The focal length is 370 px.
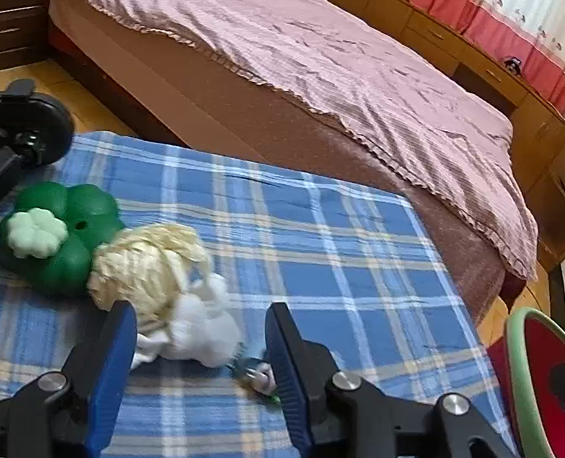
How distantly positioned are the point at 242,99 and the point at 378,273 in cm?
68.9

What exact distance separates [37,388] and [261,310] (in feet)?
0.695

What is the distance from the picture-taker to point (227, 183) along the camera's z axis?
1.158 feet

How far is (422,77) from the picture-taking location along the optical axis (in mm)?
1494

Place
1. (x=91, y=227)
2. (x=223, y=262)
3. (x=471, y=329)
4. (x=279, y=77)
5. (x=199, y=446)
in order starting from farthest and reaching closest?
(x=279, y=77), (x=471, y=329), (x=223, y=262), (x=91, y=227), (x=199, y=446)

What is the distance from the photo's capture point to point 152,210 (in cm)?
28.9

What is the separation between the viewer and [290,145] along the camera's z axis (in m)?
0.886

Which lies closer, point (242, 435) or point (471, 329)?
point (242, 435)

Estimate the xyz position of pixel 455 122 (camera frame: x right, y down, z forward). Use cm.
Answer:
(61.0, -34.8, 114.9)

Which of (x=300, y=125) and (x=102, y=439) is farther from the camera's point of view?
(x=300, y=125)

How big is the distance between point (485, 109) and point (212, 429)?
2017 millimetres

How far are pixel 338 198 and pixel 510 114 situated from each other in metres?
2.867

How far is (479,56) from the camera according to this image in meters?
2.453

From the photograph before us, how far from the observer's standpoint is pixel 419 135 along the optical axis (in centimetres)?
83.2

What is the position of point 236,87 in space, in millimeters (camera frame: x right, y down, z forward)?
(-109, -362, 901)

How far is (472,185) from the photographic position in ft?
2.574

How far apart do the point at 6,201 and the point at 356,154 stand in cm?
72.0

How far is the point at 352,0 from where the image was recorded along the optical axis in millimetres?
2762

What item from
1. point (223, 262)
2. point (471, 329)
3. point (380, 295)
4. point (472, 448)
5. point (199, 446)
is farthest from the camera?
point (471, 329)

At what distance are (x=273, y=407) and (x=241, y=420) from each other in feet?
0.078

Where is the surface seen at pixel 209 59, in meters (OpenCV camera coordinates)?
(-0.180, -0.451, 0.906)

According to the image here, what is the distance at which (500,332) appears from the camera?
1376 mm
